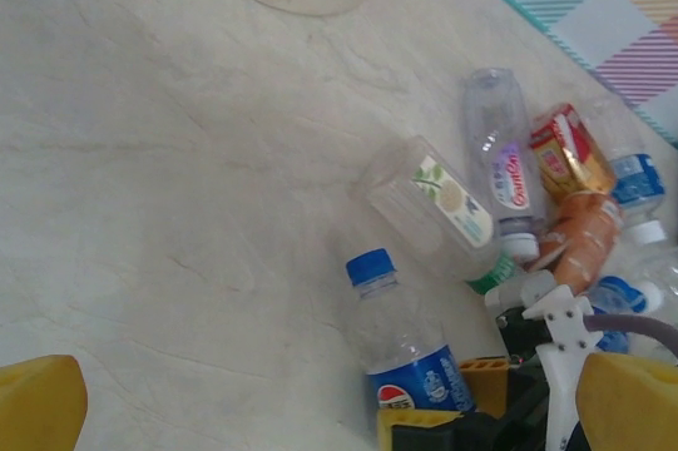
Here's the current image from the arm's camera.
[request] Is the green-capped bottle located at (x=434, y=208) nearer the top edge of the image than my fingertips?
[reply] yes
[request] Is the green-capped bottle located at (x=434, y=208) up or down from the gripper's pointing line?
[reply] down
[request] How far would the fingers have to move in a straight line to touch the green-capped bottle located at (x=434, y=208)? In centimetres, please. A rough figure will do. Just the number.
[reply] 27
